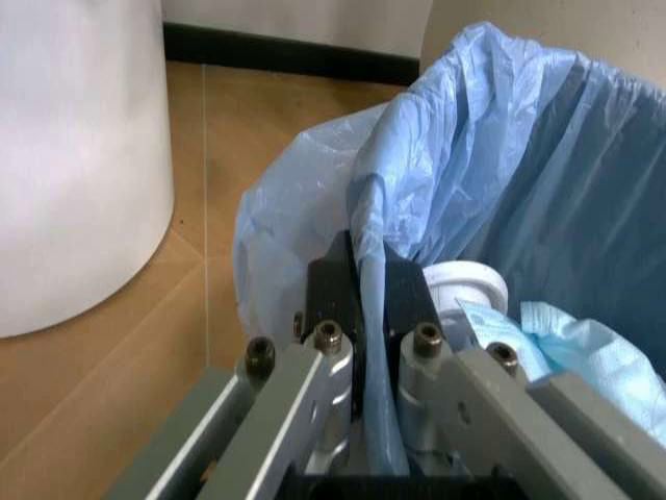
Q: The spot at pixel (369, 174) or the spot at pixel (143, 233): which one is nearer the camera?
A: The spot at pixel (369, 174)
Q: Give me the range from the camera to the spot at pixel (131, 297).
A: ~17.3 in
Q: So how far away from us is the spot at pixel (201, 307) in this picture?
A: ~18.0 in
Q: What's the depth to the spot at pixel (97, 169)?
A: ~13.4 in
